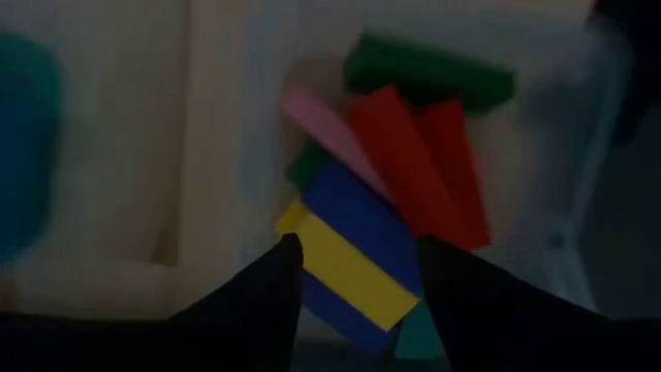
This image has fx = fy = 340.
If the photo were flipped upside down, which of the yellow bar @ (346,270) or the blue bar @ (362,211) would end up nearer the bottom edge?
the blue bar

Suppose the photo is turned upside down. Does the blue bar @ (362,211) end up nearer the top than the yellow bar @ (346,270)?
no

